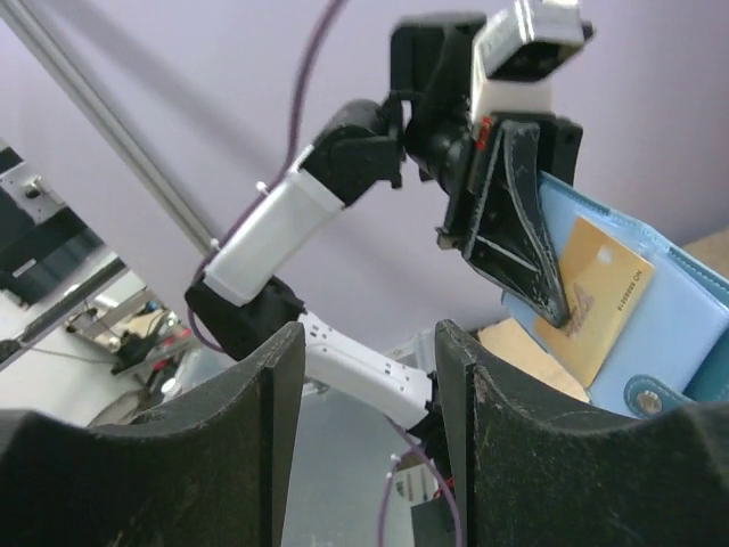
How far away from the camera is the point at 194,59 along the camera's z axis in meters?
0.609

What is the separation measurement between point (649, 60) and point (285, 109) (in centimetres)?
51.6

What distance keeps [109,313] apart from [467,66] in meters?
1.138

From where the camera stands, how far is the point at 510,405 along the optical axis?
7.7 cm

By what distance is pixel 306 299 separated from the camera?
0.854m

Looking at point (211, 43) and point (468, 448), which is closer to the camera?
point (468, 448)

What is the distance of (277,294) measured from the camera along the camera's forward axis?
1.703ft

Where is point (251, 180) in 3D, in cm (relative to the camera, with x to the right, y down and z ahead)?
(-19.1, -15.7, 70.7)

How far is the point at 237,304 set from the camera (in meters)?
0.469

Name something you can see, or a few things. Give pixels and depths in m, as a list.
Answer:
- card [604, 290]: 0.233 m
- holder [684, 331]: 0.187 m

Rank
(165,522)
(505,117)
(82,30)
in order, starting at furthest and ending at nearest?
(82,30)
(505,117)
(165,522)

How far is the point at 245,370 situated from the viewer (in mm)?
99

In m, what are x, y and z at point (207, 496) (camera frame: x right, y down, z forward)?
(-0.023, 0.031, 0.063)

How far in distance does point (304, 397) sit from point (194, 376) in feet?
1.865

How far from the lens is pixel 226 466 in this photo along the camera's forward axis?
6.9 centimetres

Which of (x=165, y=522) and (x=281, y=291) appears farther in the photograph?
(x=281, y=291)

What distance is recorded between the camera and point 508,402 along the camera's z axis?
0.078 meters

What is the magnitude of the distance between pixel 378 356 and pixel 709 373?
41.2 centimetres
